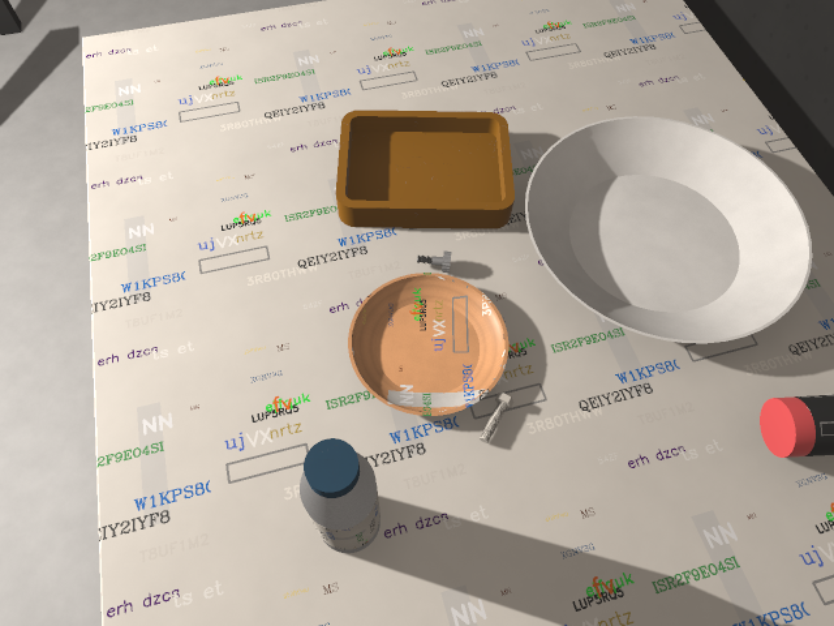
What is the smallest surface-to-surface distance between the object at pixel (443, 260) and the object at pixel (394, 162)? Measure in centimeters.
~4 centimeters
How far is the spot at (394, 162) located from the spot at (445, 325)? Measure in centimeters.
~19 centimeters
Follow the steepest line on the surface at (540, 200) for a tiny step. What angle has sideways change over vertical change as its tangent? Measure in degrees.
~53 deg
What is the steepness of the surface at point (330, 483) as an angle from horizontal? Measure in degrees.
~0 deg
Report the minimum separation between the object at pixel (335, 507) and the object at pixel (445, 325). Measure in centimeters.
~6 centimeters
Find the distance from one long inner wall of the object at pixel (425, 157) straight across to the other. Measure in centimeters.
~11 centimeters
